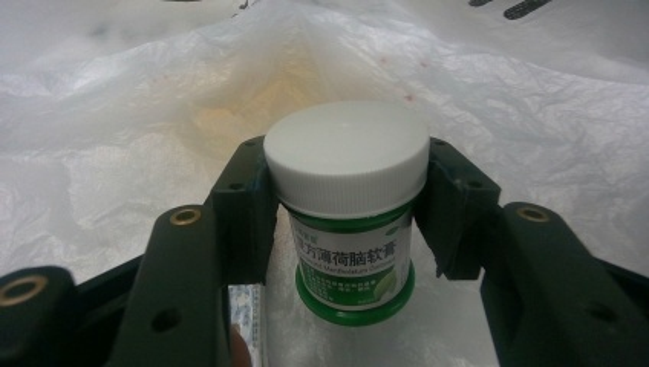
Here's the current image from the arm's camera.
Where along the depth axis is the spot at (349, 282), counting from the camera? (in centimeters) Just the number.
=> 9.4
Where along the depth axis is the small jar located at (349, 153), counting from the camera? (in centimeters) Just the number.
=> 8.5
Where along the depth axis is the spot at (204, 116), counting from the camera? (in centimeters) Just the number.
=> 16.9
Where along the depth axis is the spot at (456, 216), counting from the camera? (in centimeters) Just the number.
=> 7.8
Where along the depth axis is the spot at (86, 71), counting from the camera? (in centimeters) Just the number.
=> 18.6
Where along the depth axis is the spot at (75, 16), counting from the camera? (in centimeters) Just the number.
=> 20.1
